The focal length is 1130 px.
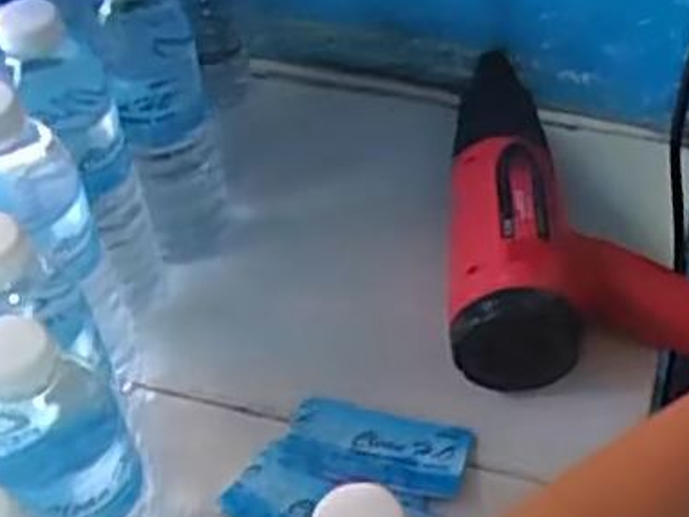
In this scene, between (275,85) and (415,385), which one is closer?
(415,385)

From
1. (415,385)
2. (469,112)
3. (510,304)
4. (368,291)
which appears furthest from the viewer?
(469,112)

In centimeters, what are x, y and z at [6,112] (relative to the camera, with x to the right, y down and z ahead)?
(-15.4, -6.6, 53.4)

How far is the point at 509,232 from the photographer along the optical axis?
0.661 m

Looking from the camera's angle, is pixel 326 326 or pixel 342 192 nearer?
pixel 326 326

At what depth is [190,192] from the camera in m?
0.749

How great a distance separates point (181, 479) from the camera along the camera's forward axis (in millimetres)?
627

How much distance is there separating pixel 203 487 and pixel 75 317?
15.9 centimetres

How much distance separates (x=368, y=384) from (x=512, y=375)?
0.311ft

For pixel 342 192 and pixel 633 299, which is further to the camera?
pixel 342 192

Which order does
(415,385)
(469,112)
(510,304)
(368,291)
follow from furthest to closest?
(469,112), (368,291), (415,385), (510,304)

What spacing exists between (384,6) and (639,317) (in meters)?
0.375

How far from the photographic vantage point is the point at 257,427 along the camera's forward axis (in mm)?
661

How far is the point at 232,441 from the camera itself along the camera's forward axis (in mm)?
653

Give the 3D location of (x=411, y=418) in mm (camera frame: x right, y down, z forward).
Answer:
(39, 93, 652)

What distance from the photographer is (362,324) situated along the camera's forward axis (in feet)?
2.376

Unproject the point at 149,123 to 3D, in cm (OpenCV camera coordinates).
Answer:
(-11.2, -7.8, 67.1)

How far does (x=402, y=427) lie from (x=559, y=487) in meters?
0.315

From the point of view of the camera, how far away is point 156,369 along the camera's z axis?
68.9 cm

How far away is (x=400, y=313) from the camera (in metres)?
0.723

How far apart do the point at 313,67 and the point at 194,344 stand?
0.292 metres

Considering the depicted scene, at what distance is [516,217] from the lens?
0.665m

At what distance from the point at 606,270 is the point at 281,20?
396 mm
